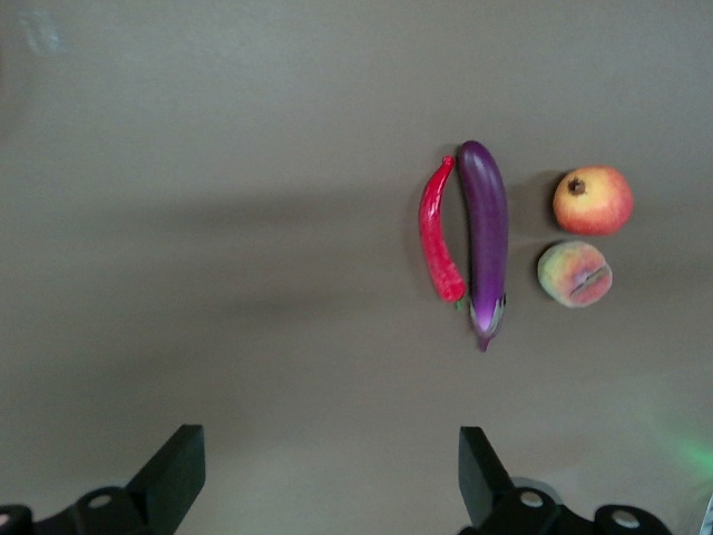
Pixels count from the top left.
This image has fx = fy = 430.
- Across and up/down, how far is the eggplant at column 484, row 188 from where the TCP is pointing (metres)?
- Right: 0.138 metres, then up: 0.123 metres
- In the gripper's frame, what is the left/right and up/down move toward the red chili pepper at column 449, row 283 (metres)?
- Right: 0.110 metres, then up: 0.021 metres
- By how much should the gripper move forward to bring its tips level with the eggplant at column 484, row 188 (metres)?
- Approximately 0.293 metres
